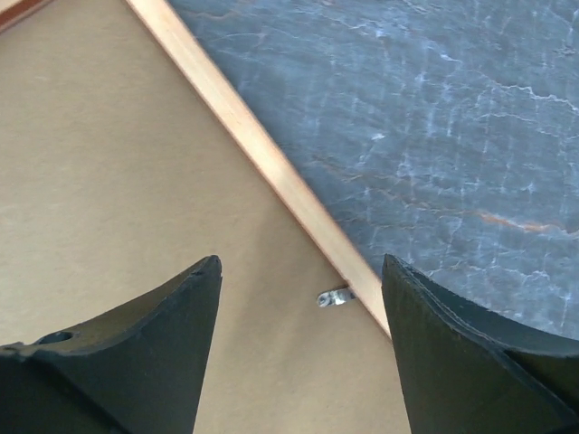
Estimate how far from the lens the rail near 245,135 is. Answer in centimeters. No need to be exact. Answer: 20 cm
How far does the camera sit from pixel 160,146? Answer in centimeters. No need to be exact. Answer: 20 cm
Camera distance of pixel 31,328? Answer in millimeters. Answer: 188 mm
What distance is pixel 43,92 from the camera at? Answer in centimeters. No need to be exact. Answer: 19 cm
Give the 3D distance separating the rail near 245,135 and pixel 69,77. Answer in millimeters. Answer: 89 mm
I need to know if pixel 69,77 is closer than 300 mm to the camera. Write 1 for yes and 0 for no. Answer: 1
